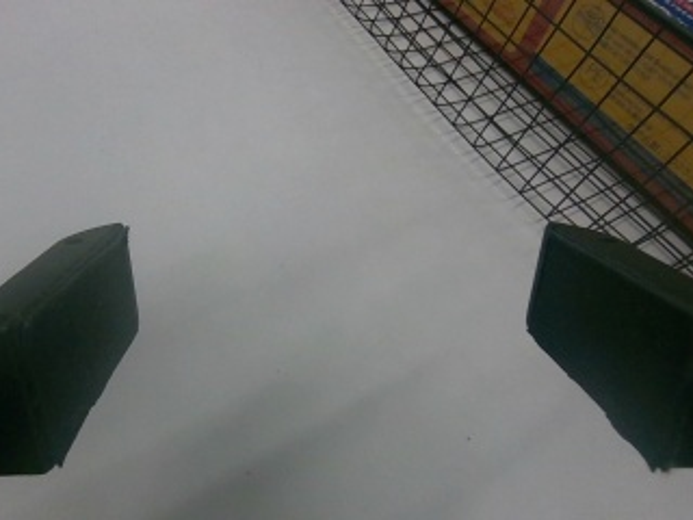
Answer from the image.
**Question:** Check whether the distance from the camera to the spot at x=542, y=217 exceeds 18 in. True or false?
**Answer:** false

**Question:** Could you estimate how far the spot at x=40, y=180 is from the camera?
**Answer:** 15.6 cm

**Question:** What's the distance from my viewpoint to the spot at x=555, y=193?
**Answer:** 20.3 cm

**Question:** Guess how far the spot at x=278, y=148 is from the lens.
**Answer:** 18.6 cm

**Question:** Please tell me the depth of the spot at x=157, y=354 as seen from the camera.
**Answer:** 13.4 cm

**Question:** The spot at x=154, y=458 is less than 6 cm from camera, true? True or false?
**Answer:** false

